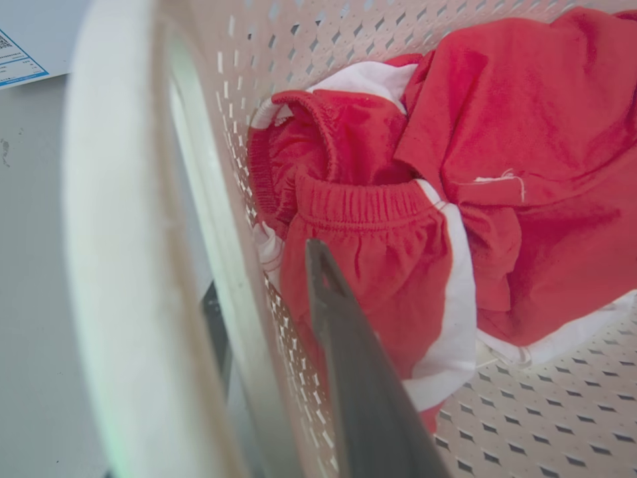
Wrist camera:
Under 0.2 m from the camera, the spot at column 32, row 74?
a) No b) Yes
a
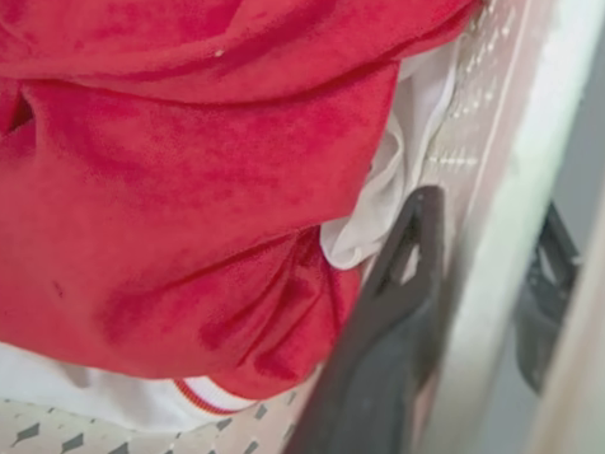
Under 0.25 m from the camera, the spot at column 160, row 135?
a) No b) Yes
b
